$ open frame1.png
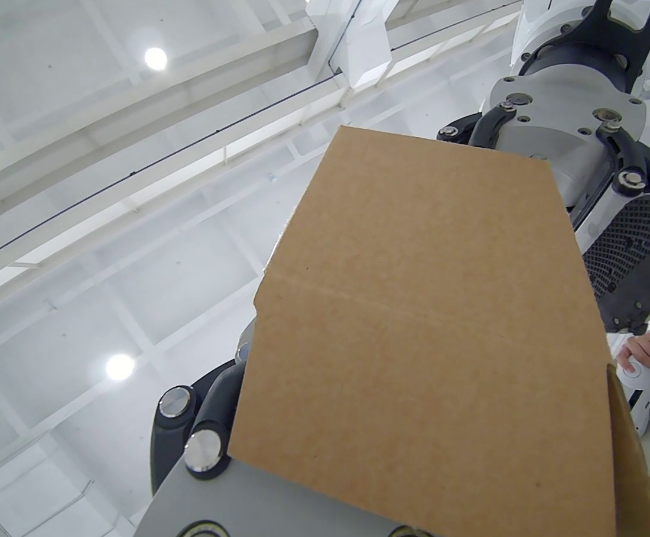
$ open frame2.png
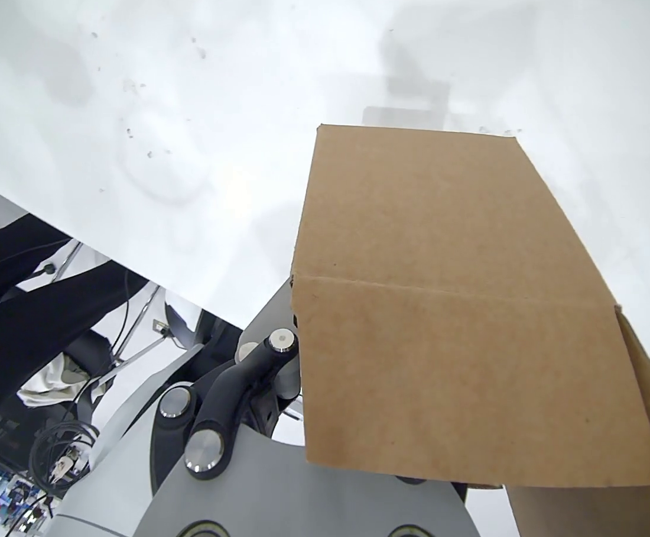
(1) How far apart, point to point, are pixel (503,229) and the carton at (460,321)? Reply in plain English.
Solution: Best guess: 0.03 meters.
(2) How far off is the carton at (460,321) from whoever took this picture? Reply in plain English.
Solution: Roughly 0.06 meters from the viewpoint.
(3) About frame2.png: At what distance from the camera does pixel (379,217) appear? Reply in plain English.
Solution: Pixel (379,217) sits about 0.08 meters away.
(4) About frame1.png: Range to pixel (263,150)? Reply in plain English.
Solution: I'd estimate 3.52 meters.
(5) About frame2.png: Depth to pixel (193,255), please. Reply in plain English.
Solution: It's roughly 0.27 meters from the lens.
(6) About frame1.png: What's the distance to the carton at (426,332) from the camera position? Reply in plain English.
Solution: I'd estimate 0.06 meters.
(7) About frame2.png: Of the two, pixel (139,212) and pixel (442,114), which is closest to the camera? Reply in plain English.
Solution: That would be pixel (442,114).
